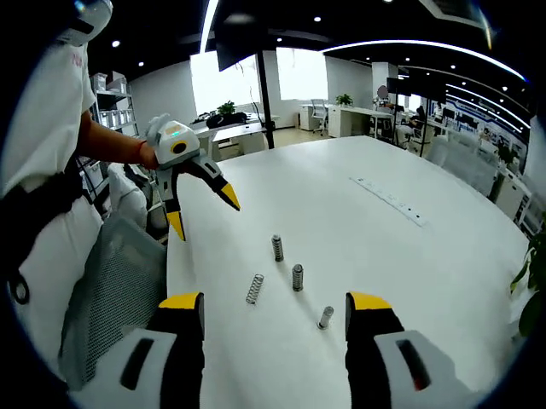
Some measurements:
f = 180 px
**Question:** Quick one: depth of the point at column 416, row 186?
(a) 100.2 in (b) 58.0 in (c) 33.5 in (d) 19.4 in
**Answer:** (d)

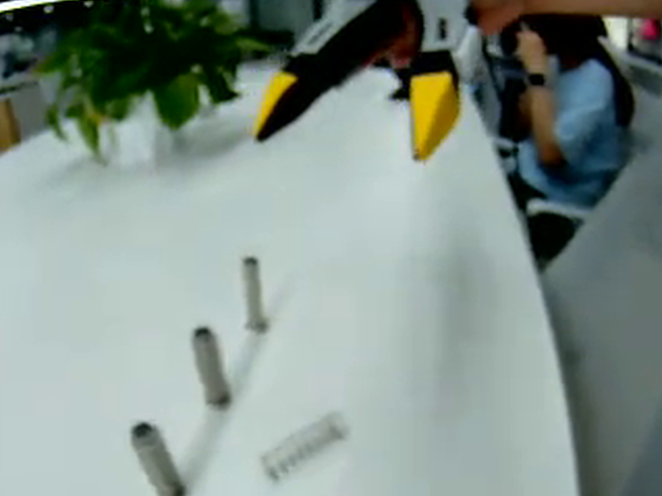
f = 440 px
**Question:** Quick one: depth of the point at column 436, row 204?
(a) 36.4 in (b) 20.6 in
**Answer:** (b)

